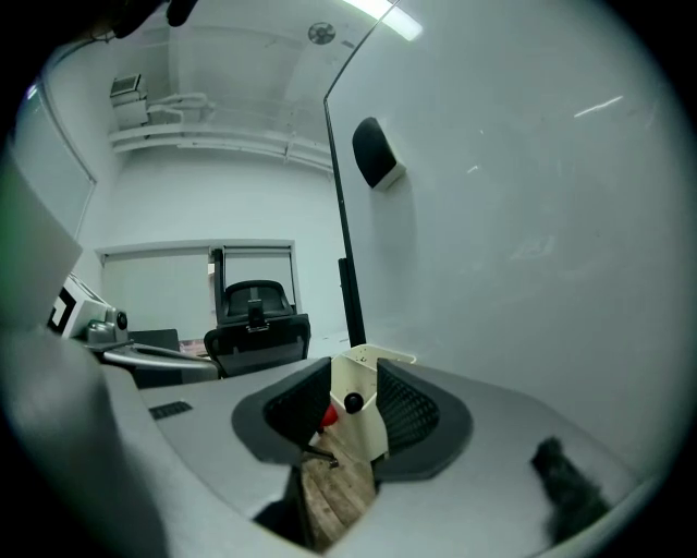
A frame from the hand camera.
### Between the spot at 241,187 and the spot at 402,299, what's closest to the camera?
The spot at 402,299

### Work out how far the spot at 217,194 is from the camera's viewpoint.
Approximately 1.32 m

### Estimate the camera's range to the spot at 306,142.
Approximately 1.51 m

